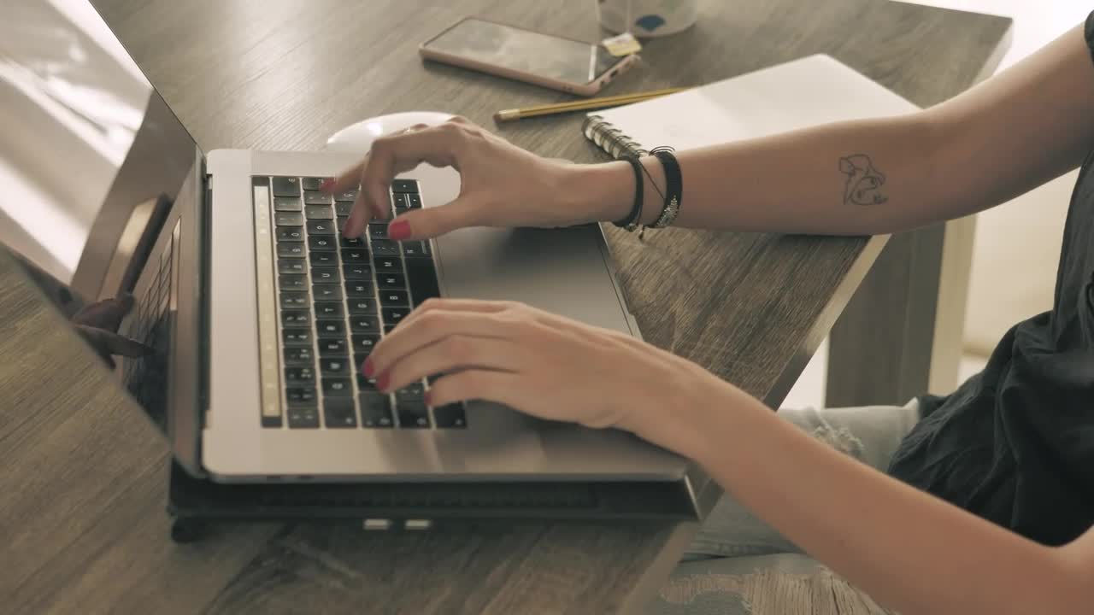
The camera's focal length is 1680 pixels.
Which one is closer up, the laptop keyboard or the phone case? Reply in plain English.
Between the phone case and the laptop keyboard, the nearer to the camera turns out to be the laptop keyboard.
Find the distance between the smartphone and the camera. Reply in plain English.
The smartphone sits 120.2 centimetres from the camera.
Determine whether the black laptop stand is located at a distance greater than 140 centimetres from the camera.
no
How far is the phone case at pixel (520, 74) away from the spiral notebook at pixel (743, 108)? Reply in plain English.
The vector from the phone case at pixel (520, 74) to the spiral notebook at pixel (743, 108) has a length of 15.9 centimetres.
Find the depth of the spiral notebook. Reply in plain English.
Seen from the camera, the spiral notebook lies at a depth of 114.2 centimetres.
